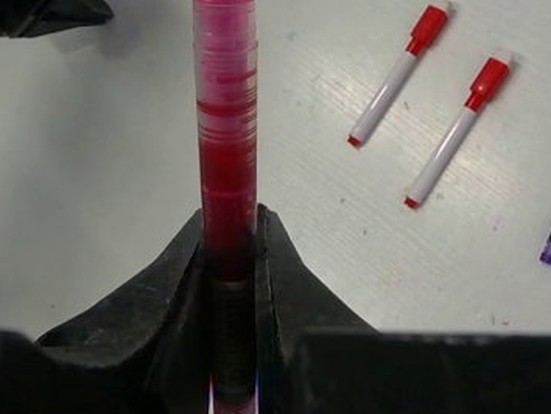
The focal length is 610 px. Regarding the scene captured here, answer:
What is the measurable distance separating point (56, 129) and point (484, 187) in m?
0.363

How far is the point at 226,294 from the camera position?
118mm

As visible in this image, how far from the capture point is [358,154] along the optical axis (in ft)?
1.353

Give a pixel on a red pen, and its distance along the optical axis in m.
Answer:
(224,42), 0.094 m

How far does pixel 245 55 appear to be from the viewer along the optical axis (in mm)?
97

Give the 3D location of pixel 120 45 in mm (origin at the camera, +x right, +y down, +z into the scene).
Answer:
(-134, -139, 516)

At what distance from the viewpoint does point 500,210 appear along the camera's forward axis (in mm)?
370

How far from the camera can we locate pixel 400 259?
39.2cm

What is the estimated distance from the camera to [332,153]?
42.0 cm

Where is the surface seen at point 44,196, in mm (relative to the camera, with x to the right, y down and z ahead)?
(-202, -9, 529)

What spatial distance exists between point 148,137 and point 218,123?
400mm

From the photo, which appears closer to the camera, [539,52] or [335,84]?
[539,52]

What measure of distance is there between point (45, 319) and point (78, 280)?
46mm

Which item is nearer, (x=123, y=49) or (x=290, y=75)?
(x=290, y=75)

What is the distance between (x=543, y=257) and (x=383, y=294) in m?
0.097

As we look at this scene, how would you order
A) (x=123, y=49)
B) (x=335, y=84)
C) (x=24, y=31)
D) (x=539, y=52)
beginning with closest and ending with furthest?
(x=539, y=52) → (x=335, y=84) → (x=24, y=31) → (x=123, y=49)

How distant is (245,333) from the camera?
3.01 inches

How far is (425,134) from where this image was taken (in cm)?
39.5
